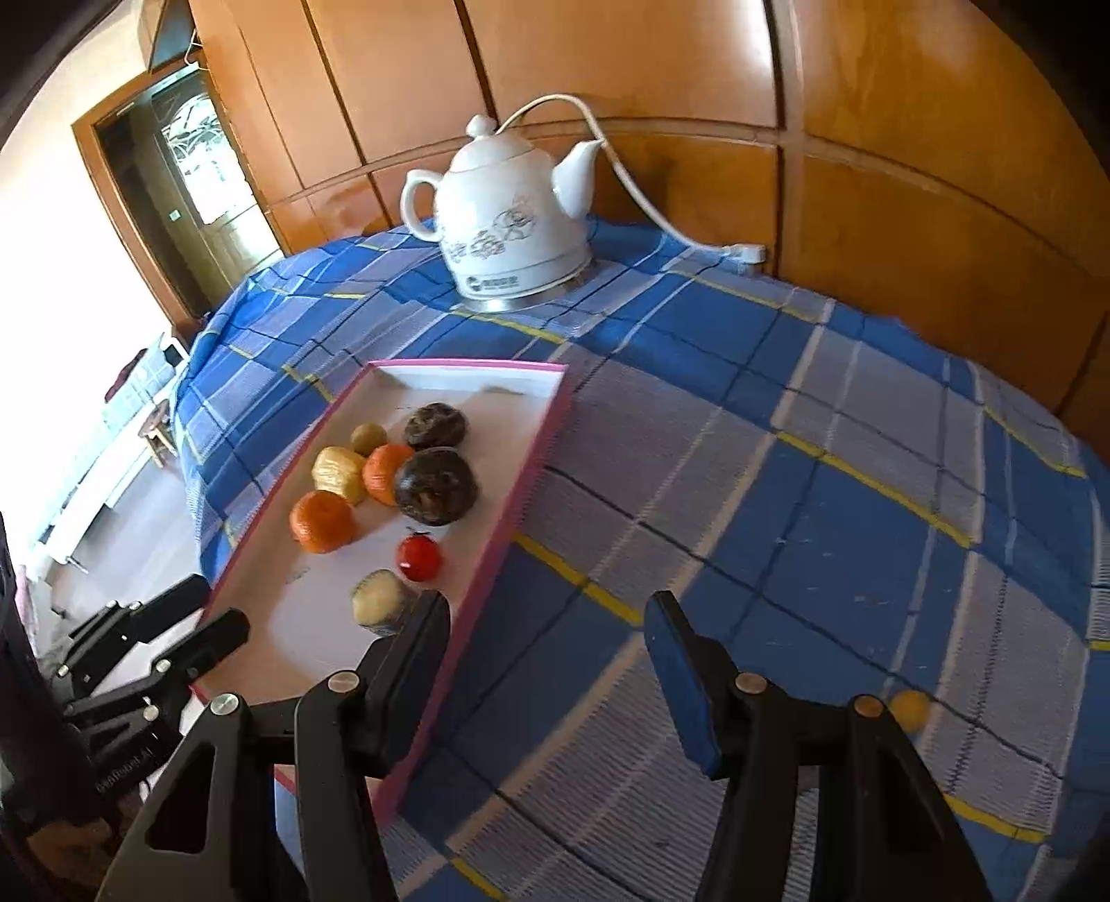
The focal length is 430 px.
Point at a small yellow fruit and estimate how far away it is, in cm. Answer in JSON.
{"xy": [368, 436], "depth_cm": 29.0}
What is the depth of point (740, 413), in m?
0.27
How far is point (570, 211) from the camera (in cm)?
33.6
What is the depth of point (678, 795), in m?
0.14
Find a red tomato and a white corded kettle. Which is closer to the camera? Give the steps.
Red tomato: at (417, 552), depth ≈ 21.9 cm
White corded kettle: at (510, 211), depth ≈ 31.6 cm
Comparison: 21.9 < 31.6
Answer: red tomato
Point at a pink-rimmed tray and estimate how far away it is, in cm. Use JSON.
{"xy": [295, 596], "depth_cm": 24.2}
